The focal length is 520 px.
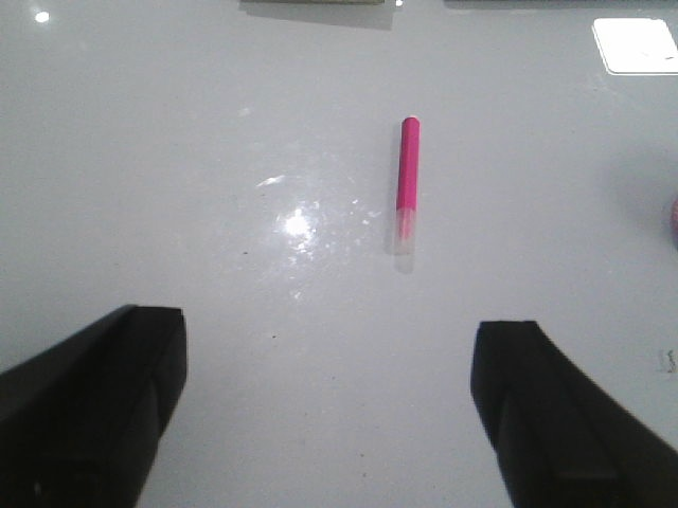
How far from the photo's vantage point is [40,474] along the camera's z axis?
7.0cm

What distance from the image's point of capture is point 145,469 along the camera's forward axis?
0.291 feet

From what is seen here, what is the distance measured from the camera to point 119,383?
85 millimetres

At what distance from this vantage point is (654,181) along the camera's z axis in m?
0.439

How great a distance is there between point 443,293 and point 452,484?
0.127 meters

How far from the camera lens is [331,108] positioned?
0.477 meters

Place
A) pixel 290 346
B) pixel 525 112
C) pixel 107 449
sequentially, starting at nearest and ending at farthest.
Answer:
pixel 107 449 < pixel 290 346 < pixel 525 112

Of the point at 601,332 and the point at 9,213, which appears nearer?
the point at 601,332

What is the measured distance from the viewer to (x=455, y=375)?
0.359 metres

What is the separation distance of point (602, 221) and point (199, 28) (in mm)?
418

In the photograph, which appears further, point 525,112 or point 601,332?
point 525,112

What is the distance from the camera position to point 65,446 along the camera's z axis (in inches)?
2.85

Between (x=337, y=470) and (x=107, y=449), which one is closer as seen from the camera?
(x=107, y=449)

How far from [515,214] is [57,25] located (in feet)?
1.575

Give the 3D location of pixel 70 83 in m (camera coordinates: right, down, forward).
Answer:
(-0.252, -0.138, 0.490)

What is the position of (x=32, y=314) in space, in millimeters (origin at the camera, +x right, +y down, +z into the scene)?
(-222, 61, 378)

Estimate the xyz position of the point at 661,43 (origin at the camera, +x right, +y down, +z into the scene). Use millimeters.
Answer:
(320, -186, 521)

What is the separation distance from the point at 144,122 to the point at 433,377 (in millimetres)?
329

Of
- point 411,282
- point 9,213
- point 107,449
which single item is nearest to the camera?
point 107,449

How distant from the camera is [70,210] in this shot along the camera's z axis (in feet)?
1.383

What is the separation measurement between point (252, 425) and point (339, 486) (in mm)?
67

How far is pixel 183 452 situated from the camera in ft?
1.095
